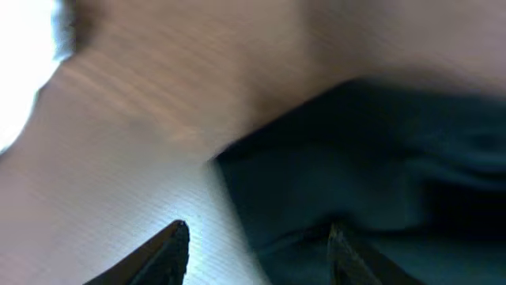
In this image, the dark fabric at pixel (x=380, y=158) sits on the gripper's right.
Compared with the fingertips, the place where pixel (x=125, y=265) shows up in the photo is lower.
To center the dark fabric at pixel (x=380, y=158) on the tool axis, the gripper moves 9 cm to the right and 2 cm down.
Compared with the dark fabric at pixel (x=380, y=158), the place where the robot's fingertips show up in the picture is lower.
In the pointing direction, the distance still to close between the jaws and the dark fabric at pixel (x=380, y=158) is 9 cm.
